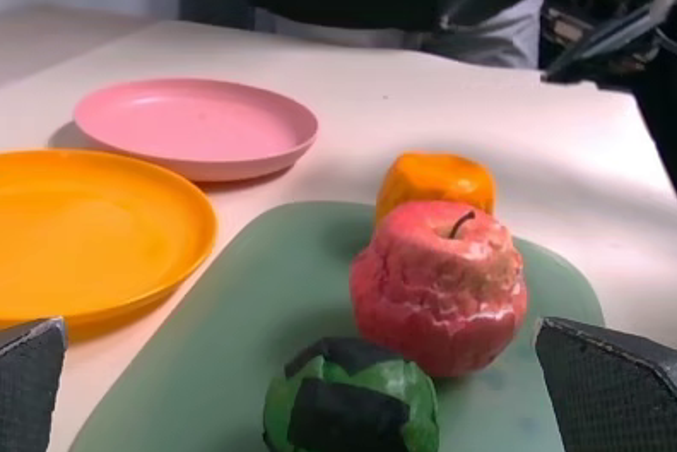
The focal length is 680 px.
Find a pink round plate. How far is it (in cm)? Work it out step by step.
Pixel: (211, 130)
Endpoints: (82, 130), (317, 130)
Apparent size = 317 − 82 = 235 px
Actual size ≈ 18.5 cm
Depth = focal length × actual size / apparent size = 680 × 18.5 / 235 = 53.5 cm
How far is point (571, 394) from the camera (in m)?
0.087
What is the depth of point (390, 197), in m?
0.376
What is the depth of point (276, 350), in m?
0.320
